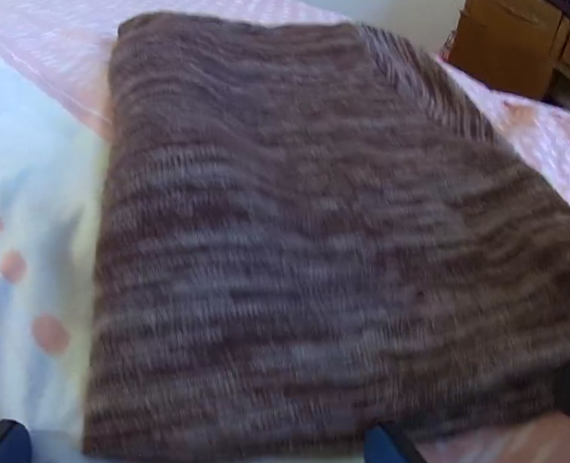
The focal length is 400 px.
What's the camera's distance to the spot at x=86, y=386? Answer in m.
It's 0.091 metres away.
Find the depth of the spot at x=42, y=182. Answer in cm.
15.4 centimetres, roughly.
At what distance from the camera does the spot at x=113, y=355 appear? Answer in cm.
Looks like 9.1 centimetres.
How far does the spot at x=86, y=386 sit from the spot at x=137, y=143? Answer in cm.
roughly 7.7 centimetres
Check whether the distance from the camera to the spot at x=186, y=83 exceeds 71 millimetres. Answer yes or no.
Yes
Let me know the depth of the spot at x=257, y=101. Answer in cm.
It's about 17.5 centimetres away.
